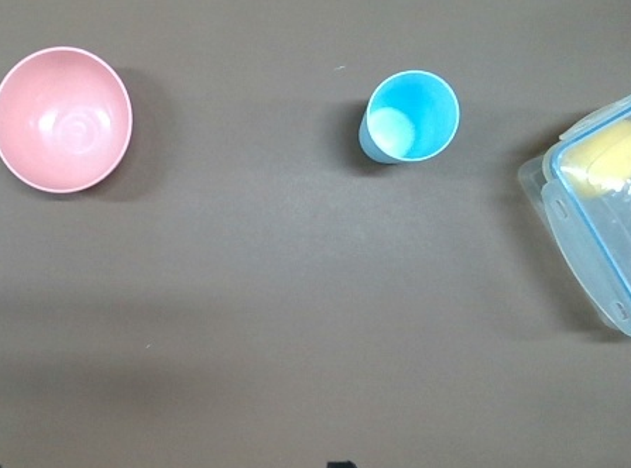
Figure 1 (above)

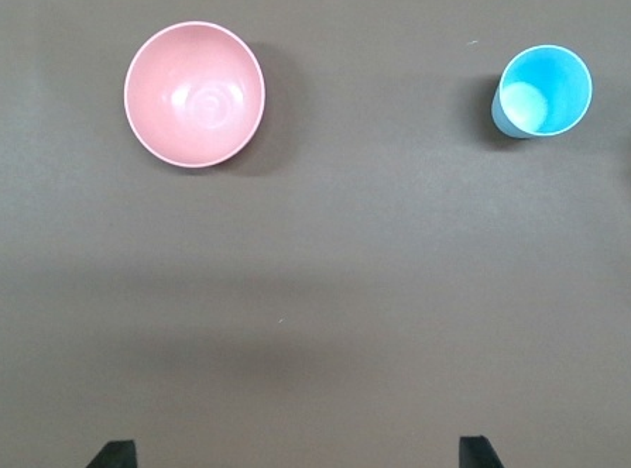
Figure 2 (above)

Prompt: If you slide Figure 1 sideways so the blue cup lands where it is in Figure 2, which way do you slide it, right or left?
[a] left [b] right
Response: b

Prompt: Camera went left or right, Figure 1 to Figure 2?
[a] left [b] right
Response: a

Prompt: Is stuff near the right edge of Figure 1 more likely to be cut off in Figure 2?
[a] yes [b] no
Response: a

